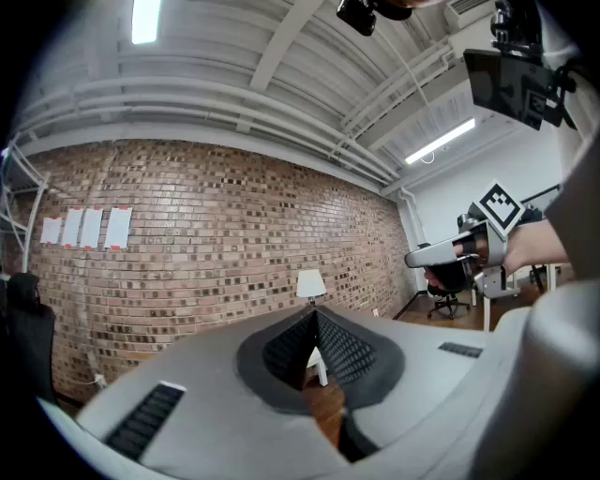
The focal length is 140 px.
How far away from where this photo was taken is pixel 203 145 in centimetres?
98.5

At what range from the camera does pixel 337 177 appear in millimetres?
1918

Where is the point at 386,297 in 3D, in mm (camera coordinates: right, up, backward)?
(1181, -912, -1832)

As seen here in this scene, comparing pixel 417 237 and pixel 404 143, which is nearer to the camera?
pixel 404 143

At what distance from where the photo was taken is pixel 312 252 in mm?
1335

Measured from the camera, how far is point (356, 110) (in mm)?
1272

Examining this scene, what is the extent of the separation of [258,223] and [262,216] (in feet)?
0.27

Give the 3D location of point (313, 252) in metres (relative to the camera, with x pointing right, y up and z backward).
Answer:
(0.066, -0.158, -1.343)

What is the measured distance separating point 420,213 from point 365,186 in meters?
1.41

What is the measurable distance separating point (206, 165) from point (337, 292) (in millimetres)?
1684

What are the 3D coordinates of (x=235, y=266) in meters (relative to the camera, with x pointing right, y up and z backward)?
(-0.508, -0.219, -0.937)

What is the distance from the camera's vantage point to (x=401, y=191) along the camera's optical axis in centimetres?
245.6

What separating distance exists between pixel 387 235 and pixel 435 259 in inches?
97.98

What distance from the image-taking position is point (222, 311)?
800mm

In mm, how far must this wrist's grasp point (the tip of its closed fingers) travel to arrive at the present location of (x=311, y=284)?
823

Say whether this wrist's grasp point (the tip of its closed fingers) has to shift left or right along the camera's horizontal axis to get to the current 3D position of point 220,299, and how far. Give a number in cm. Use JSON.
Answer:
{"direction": "left", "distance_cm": 58.6}

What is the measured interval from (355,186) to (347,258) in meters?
1.25

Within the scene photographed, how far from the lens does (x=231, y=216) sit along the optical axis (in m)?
1.01

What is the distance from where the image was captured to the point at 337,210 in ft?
5.63

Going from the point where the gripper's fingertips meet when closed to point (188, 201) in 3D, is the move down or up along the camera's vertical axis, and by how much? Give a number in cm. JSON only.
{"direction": "up", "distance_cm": 31.2}

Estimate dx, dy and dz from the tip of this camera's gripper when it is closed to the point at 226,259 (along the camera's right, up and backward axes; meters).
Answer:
(-0.576, -0.110, -0.804)

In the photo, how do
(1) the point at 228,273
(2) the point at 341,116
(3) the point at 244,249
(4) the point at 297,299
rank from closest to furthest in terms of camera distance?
(1) the point at 228,273 < (3) the point at 244,249 < (4) the point at 297,299 < (2) the point at 341,116

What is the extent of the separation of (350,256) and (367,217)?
0.80 metres

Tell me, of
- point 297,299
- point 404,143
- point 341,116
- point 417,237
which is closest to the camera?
point 297,299

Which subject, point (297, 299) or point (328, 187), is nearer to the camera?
point (297, 299)

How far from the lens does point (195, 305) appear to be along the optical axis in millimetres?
718
